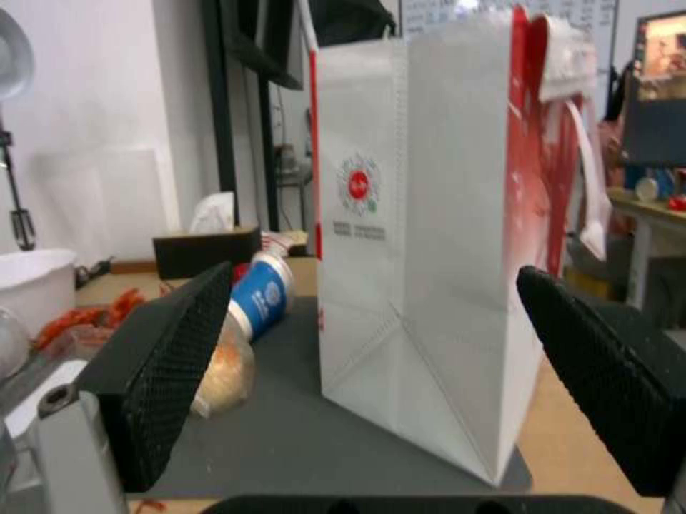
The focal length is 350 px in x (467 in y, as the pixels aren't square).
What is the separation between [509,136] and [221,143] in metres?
0.87

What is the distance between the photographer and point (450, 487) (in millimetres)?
274

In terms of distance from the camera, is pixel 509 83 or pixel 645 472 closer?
pixel 645 472

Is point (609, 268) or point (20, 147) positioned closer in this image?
point (20, 147)

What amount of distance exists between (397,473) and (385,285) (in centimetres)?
11.9

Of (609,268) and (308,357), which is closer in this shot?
(308,357)

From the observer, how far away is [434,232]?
0.27 meters

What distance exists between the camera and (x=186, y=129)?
0.89 meters

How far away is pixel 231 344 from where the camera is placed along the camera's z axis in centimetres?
39.6

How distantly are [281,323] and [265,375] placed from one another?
0.13 meters

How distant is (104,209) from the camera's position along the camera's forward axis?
2.840 ft

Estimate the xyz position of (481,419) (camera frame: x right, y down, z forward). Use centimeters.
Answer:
(10.7, 9.2, 26.8)

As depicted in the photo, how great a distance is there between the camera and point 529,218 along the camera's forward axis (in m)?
0.26

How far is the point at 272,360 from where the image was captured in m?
0.46

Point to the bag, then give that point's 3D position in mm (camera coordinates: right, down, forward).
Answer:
(428,271), at (69, 6, 281)

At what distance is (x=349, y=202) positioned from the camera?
1.046ft

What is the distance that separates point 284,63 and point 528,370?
1175 millimetres

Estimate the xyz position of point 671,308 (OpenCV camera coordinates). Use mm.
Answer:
(1114, 117, 1162)
